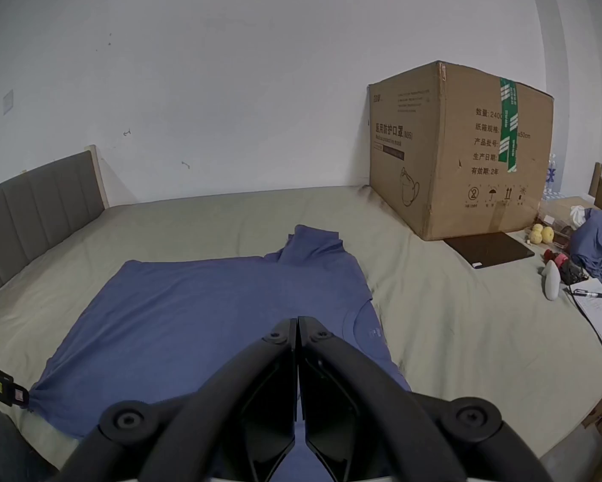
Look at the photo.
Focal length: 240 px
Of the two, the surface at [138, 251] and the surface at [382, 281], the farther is the surface at [138, 251].
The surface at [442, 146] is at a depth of 512mm.
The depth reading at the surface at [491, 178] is 547mm.
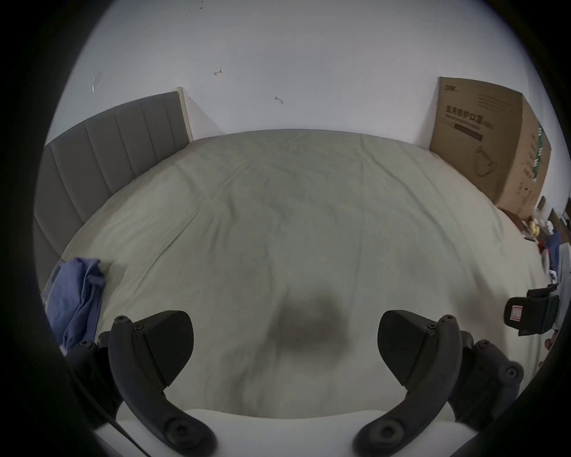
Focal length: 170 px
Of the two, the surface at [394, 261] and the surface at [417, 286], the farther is the surface at [394, 261].
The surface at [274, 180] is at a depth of 327mm.
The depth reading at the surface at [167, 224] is 242mm.
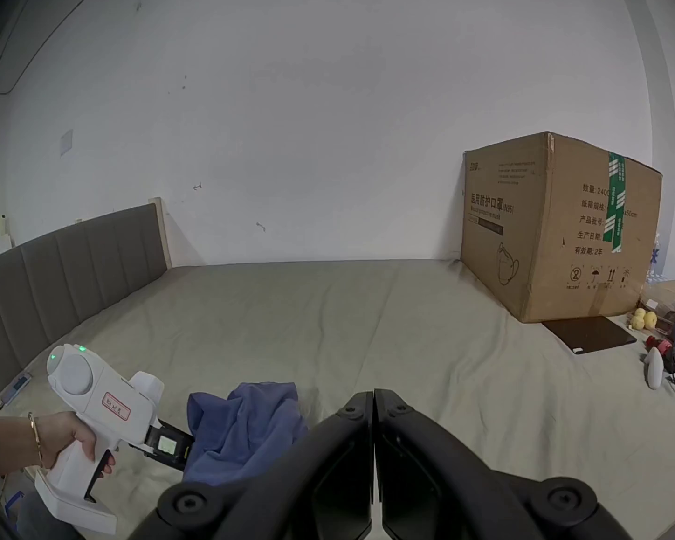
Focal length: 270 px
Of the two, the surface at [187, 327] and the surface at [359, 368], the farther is the surface at [187, 327].
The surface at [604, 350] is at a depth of 384mm.
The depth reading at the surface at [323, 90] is 966mm.
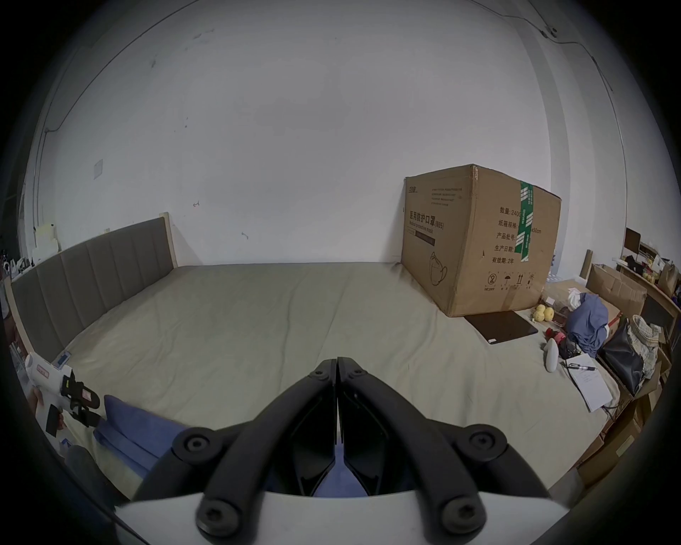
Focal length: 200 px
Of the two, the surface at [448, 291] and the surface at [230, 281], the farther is the surface at [230, 281].
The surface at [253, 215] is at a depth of 1037mm.
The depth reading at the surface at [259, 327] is 549mm.
